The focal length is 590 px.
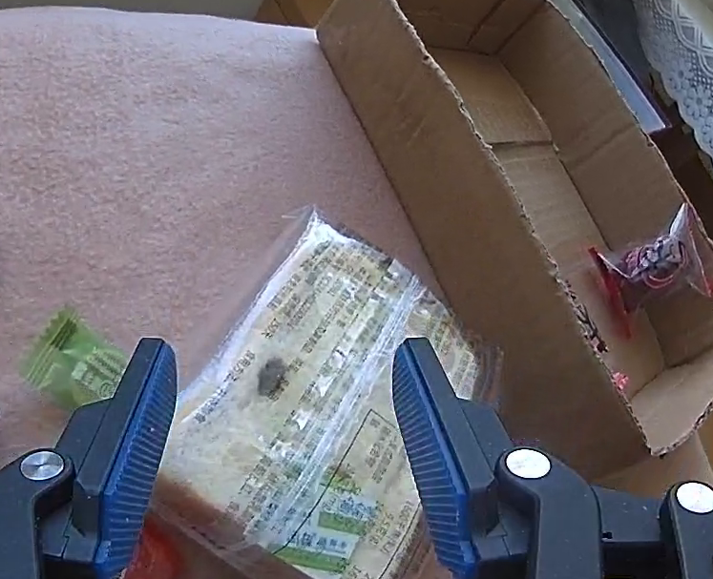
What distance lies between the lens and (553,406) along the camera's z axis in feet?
0.71

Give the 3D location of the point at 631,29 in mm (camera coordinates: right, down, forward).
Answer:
(564, -489, 994)

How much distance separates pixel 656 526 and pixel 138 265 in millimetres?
165

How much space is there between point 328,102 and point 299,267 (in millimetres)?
121

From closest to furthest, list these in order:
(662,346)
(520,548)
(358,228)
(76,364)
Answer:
(520,548)
(76,364)
(358,228)
(662,346)

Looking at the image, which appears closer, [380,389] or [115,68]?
[380,389]

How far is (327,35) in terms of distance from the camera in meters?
0.28

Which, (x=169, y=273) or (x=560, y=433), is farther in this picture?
(x=560, y=433)

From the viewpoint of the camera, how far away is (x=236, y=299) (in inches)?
7.86

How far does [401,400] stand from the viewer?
0.12 meters

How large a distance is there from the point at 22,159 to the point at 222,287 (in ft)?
0.27

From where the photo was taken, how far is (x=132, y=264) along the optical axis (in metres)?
0.18

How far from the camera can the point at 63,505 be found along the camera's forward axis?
74mm

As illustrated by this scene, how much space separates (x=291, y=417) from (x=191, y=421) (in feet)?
0.09

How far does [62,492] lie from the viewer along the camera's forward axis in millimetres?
74

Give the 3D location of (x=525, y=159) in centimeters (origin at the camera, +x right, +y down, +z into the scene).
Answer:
(10.4, -7.6, 34.0)

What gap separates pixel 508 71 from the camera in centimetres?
37.7

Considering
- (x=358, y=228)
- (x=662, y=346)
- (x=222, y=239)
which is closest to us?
(x=222, y=239)

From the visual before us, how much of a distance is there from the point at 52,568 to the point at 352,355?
116 mm

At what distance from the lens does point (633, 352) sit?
310 mm

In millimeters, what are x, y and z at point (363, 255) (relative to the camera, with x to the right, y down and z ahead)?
(2, -11, 198)

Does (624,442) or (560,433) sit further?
(560,433)

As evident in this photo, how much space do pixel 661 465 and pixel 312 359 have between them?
0.782 ft
